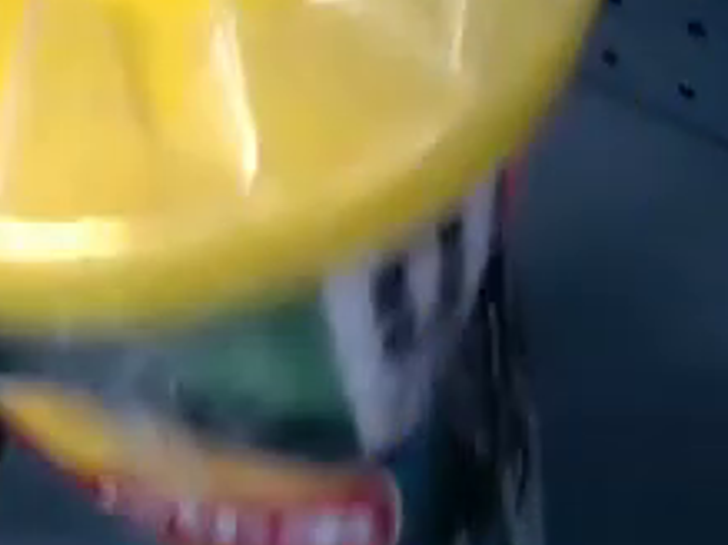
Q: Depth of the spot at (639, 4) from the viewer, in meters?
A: about 0.286 m
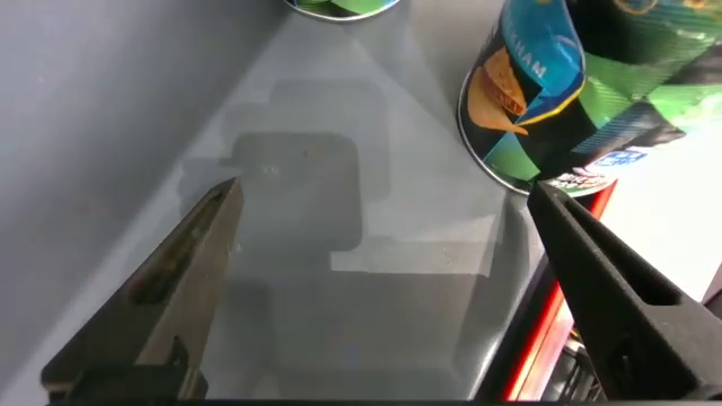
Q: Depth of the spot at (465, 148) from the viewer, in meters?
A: about 0.134 m
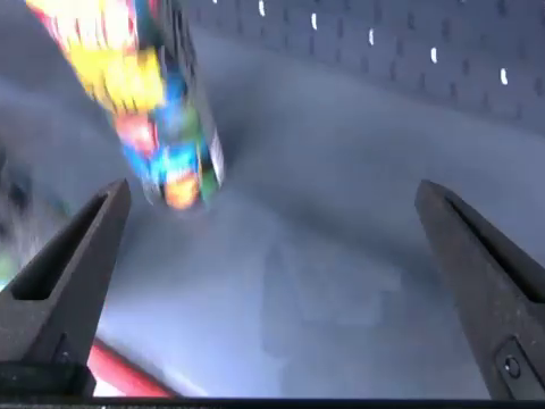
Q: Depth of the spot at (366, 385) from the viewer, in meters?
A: about 0.201 m
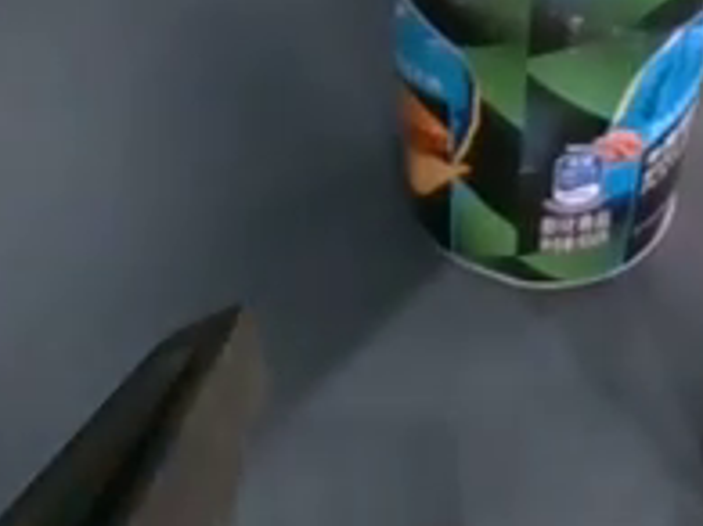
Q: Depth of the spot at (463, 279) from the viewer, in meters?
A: about 0.279 m
